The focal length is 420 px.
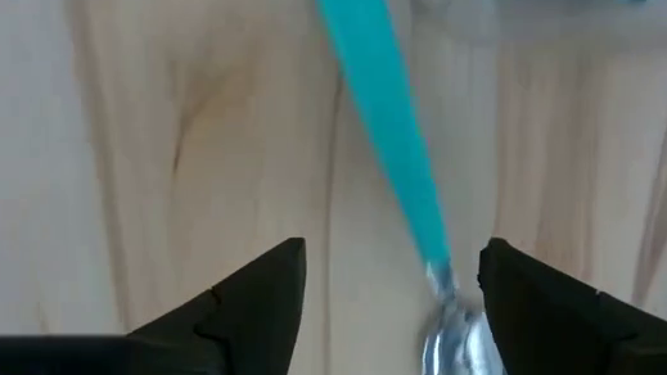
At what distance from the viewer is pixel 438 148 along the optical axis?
0.472ft

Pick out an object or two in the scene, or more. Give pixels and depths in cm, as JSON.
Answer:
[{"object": "metal bowl", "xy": [458, 351], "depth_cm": 15.0}, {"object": "teal-handled spoon", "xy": [387, 145], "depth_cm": 14.0}]

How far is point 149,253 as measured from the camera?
0.144m

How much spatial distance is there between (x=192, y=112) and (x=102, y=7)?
0.038 m

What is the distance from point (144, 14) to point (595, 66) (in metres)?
0.150

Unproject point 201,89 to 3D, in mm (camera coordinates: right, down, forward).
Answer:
(-41, -31, 132)

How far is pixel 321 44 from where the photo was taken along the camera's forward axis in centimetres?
13.2

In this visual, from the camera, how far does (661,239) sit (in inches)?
6.45

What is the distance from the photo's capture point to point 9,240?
13.8 centimetres

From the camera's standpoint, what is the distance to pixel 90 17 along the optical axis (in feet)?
0.406

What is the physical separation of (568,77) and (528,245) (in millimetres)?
64

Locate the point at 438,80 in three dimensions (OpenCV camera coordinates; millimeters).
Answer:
(35, -36, 138)

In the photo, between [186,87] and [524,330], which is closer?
[524,330]

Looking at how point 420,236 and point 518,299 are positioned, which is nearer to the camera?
point 518,299

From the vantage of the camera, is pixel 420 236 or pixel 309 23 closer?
pixel 309 23

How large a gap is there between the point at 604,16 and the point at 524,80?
0.114 feet

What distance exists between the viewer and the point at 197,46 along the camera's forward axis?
0.421 feet

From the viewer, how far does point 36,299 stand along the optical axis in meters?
0.144
